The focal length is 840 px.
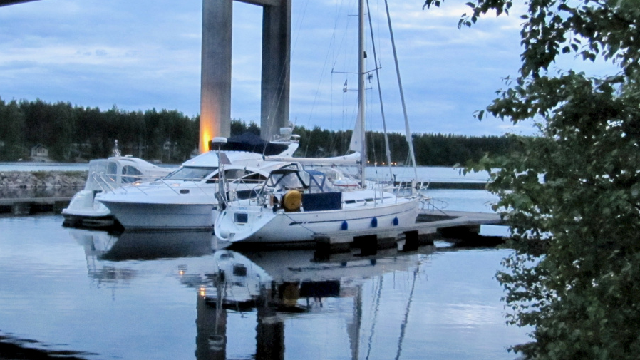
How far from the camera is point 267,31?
40.3m

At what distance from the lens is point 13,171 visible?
204 ft

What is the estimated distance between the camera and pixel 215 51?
36.7 meters

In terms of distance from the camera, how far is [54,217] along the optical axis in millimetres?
30481

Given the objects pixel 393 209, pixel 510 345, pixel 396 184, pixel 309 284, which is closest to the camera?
pixel 510 345

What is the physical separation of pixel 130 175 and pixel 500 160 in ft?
78.8

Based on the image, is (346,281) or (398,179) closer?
(346,281)

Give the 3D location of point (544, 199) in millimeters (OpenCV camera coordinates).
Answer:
(1160, 102, 4449)

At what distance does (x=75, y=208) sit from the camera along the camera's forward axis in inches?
1074

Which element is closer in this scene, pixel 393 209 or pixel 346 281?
pixel 346 281

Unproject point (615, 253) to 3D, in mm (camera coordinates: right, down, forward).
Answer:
(1372, 341, 4030)

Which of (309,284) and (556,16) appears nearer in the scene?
(556,16)

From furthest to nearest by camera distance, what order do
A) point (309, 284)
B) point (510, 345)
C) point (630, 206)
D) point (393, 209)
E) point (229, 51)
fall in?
point (229, 51), point (393, 209), point (309, 284), point (510, 345), point (630, 206)

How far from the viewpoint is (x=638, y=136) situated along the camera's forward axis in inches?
151

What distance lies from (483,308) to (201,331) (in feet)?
17.7

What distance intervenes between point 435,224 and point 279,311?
13.7 metres

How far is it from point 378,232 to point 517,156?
18.9 metres

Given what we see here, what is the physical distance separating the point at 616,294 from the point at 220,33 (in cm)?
3403

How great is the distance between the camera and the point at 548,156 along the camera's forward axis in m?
4.29

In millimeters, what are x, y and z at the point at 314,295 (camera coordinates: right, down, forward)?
(-102, 2054, 15034)

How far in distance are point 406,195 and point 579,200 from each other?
945 inches

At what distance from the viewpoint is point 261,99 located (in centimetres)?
4006

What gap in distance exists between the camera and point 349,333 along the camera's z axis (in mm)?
11947
